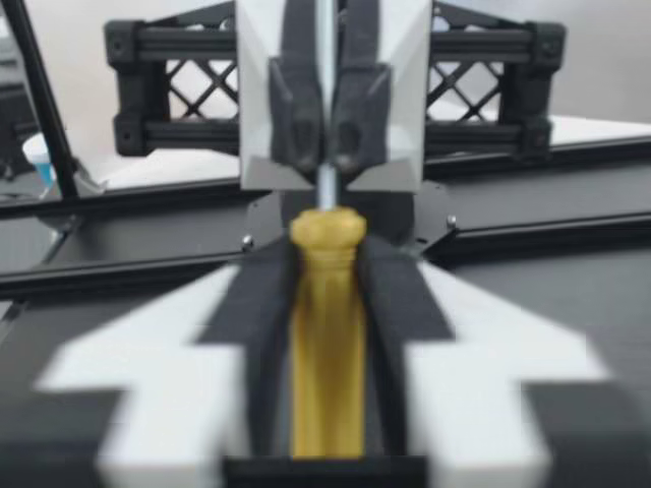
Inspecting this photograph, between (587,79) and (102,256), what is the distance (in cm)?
57.9

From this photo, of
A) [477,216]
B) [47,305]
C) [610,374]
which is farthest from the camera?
[477,216]

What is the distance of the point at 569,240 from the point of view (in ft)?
2.004

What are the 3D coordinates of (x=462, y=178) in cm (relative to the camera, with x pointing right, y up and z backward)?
(16.4, 8.9, -76.1)

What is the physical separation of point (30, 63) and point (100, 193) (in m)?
0.161

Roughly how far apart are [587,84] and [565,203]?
170 millimetres

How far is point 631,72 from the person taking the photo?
2.445ft

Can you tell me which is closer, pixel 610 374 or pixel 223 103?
pixel 610 374

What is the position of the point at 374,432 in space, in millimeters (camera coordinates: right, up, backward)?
(34, -115, -417)

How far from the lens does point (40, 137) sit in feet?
3.515

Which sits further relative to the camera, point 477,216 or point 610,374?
point 477,216

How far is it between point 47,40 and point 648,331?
63.6 centimetres

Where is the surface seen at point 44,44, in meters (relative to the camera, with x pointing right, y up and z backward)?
(-0.292, 0.221, -0.680)

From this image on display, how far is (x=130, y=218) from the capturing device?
74.0cm

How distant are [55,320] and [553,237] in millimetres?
461

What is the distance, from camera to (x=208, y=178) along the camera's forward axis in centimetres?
77.8

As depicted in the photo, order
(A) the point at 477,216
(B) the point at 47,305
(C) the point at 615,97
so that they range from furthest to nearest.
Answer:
(C) the point at 615,97
(A) the point at 477,216
(B) the point at 47,305

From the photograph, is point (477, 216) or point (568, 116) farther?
point (568, 116)

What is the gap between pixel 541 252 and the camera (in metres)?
0.603

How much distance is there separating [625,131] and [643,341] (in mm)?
392

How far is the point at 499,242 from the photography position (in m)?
0.610

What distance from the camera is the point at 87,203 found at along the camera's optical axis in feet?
2.489

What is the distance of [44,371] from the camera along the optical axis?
1.678 ft
